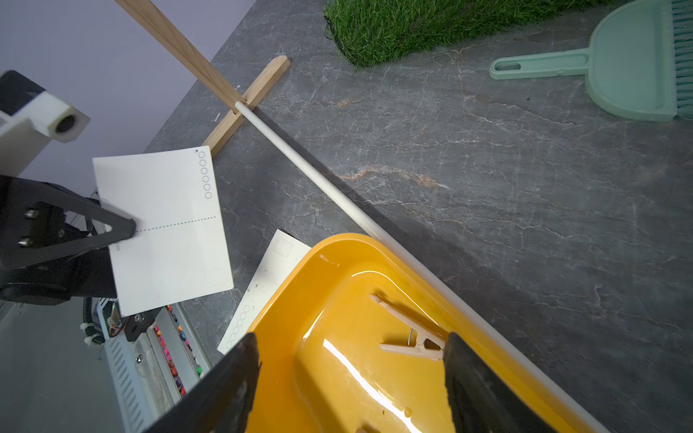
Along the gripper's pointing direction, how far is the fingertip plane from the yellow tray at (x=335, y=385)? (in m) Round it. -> 0.07 m.
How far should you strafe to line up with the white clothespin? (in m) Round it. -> Right by 0.06 m.
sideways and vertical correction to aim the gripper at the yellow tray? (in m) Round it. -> Left by 0.01 m, then down by 0.14 m.
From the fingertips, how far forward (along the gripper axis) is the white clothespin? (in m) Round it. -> 0.07 m.
